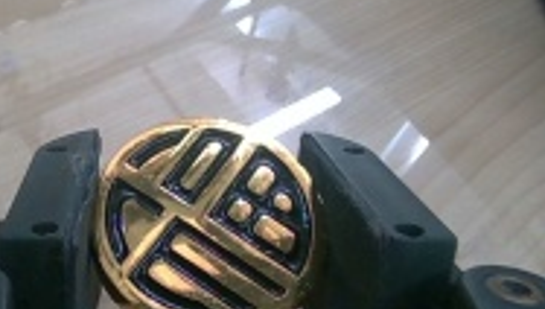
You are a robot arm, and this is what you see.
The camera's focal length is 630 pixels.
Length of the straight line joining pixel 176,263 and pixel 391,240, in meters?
0.029 m
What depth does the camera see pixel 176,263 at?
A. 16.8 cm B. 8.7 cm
B. 8.7 cm
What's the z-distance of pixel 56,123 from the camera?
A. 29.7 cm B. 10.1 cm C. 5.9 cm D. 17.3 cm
D. 17.3 cm
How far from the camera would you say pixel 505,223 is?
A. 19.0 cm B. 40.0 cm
A. 19.0 cm
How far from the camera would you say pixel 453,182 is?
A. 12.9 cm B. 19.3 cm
B. 19.3 cm
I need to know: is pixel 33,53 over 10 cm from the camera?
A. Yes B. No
A. Yes
